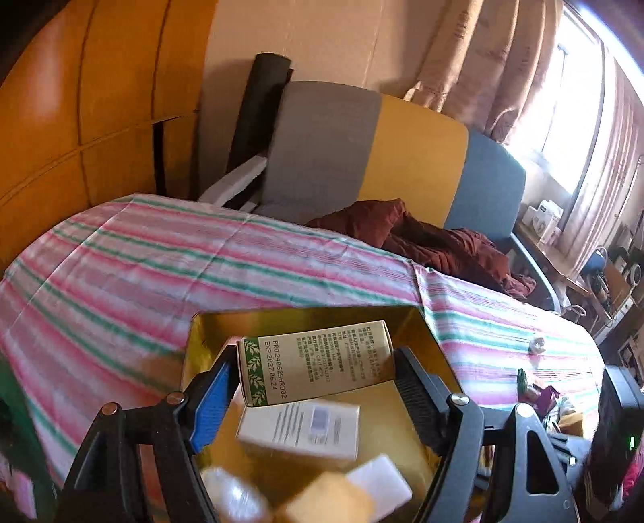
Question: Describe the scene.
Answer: A black gripper reaches toward a gold container holding small boxes and other items on a bed. Behind the bed are a chair with gray, yellow and blue sections and a crumpled brown cloth. A bright window with curtains is on the right.

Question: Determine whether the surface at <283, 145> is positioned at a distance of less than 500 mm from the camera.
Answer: nope

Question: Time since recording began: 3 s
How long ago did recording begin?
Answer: Recording began 3 s ago.

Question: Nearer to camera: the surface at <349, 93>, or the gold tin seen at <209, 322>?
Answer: the gold tin seen at <209, 322>

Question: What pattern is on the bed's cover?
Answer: Pink, white and green stripes

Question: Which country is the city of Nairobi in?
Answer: Kenya

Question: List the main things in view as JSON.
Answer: ["gripper", "gold container", "small boxes", "striped cover", "chair", "brown cloth", "curtains", "window", "wooden panel"]

